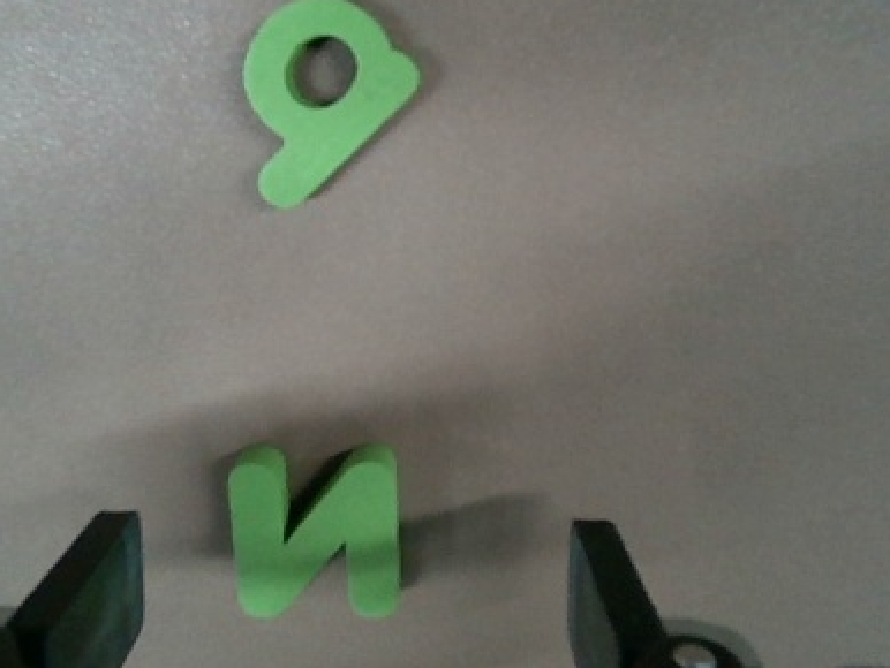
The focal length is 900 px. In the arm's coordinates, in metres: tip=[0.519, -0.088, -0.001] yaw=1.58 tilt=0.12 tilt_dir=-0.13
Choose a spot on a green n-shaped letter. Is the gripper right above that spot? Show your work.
Green n-shaped letter: pixel (282, 551)
Spot straight below the gripper: (354, 575)
Offset right in the picture ≈ -0.013 m
Offset up in the picture ≈ 0.006 m
Picture right, in the arm's axes = (cos(yaw), sin(yaw)) = (cos(1.58), sin(1.58)) = (-0.009, 1.000)
Picture up, in the arm's axes = (-sin(yaw), cos(yaw)) = (-1.000, -0.009)
Move = offset right * picture right + offset up * picture up = -0.013 * (-0.009, 1.000) + 0.006 * (-1.000, -0.009) = (-0.006, -0.013) m
Target = tip + move = (0.519, -0.088) + (-0.006, -0.013) = (0.513, -0.101) m
Distance to move = sqrt((-0.006)^2 + (-0.013)^2) = 0.014 m
Lined up (within 0.02 m)? 0.014 < 0.02, so yes
